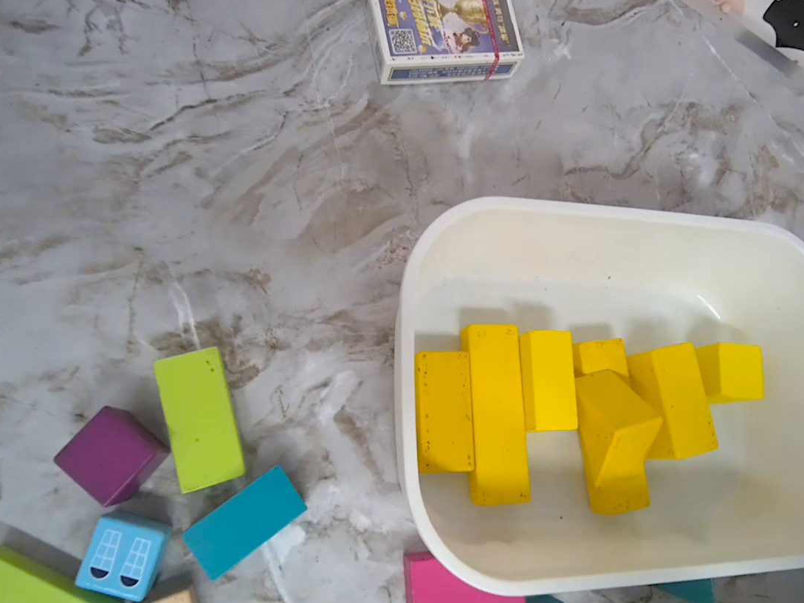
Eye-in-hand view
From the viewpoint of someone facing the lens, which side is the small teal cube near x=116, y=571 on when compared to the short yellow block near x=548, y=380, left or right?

Right.

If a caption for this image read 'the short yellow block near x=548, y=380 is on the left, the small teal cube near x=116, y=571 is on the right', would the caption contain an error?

Yes.

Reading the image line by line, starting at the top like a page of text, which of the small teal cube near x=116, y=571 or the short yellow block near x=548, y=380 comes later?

The small teal cube.

